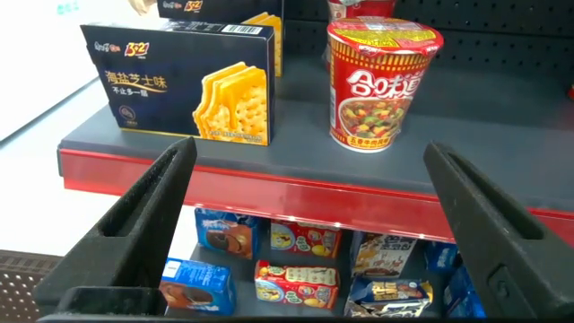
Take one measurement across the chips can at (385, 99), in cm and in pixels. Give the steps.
Actual size ≈ 13.5 cm
Edges: (385, 18), (385, 147)
Apparent size = 147 - 18 = 129 px
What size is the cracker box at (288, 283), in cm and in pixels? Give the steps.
Actual size ≈ 17.3 cm
Edges: (255, 280), (337, 289)
Apparent size = √((337 - 255)² + (289 - 280)²) = 82 px
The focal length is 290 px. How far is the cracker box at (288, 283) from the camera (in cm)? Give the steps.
Depth = focal length × actual size / apparent size = 290 × 17.3 / 82 = 61.2 cm
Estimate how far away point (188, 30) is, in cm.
28.8
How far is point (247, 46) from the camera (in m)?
0.28
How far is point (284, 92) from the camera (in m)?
0.43
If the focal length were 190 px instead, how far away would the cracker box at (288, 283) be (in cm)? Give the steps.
Depth = focal length × actual size / apparent size = 190 × 17.3 / 82 = 40.1 cm
